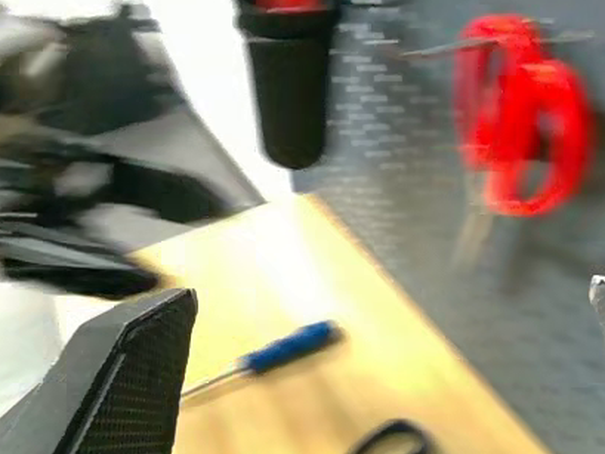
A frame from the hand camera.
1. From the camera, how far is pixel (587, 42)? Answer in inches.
9.6 inches.
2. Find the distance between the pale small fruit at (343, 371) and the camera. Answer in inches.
No pale small fruit in this image.
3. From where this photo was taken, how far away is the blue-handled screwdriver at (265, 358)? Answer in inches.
19.1 inches.
